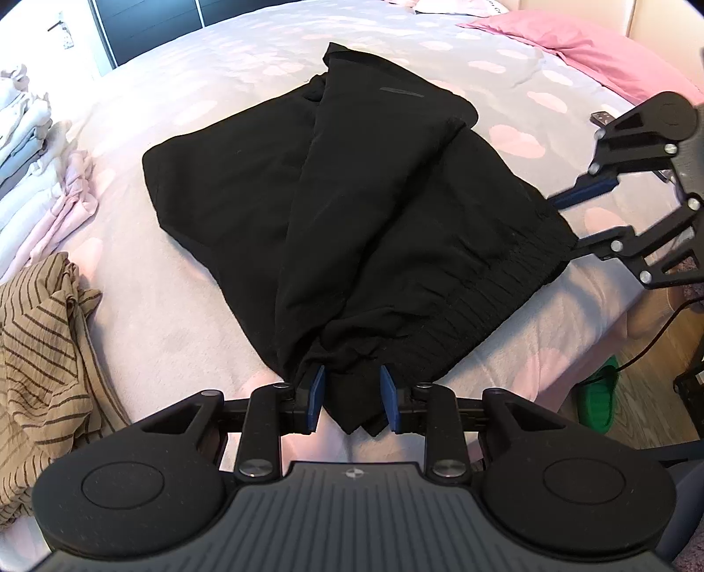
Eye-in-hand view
distance the green shoe seen at (597,396) to point (532,202) (inches)	23.4
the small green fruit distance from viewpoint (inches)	No small green fruit in this image.
more remote of point (598,506) and point (97,384)	point (97,384)
